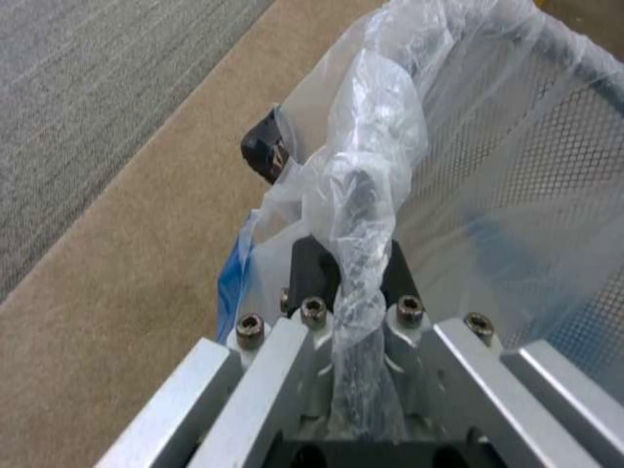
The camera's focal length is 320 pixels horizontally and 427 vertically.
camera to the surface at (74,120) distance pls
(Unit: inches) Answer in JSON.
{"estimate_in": 20}
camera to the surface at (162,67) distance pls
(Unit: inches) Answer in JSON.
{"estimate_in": 23}
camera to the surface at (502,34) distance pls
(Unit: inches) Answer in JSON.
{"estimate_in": 6}
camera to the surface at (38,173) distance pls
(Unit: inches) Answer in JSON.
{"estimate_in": 18}
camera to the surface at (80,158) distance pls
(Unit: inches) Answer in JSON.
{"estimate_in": 19}
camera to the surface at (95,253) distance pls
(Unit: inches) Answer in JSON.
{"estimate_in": 16}
